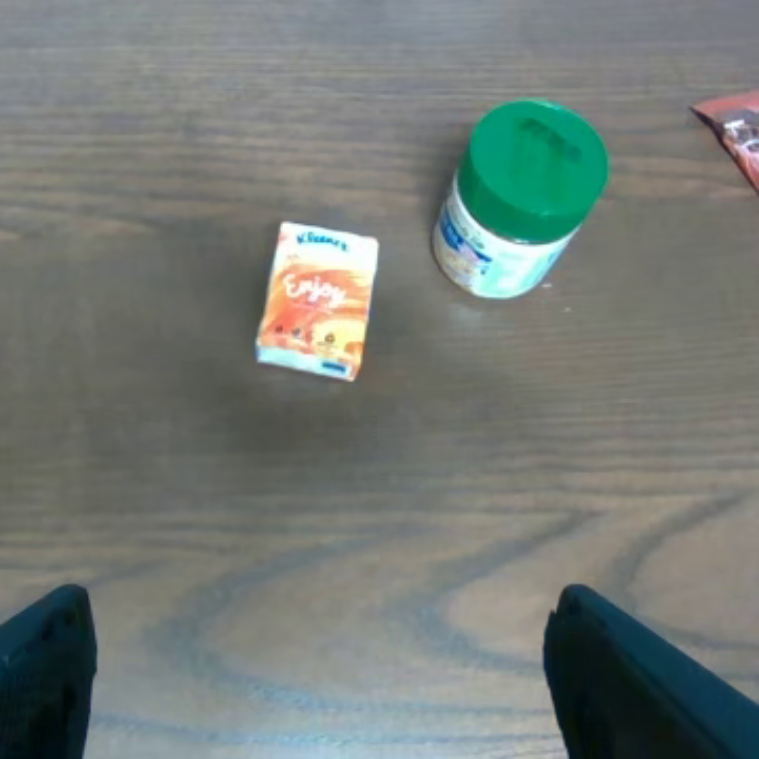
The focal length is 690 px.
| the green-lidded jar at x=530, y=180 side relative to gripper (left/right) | right |
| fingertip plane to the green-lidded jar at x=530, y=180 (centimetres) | 25 |
